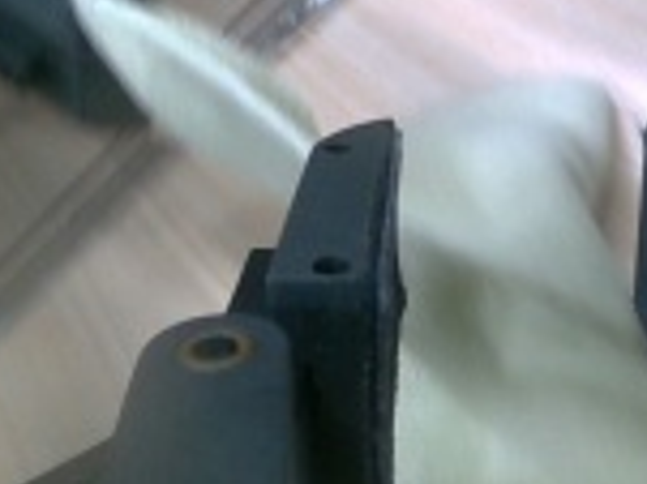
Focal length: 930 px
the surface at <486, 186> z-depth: 17.0 cm
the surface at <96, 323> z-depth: 22.3 cm
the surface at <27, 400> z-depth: 22.3 cm
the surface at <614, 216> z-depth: 15.9 cm
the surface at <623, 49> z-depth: 17.3 cm
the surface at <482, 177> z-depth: 17.1 cm
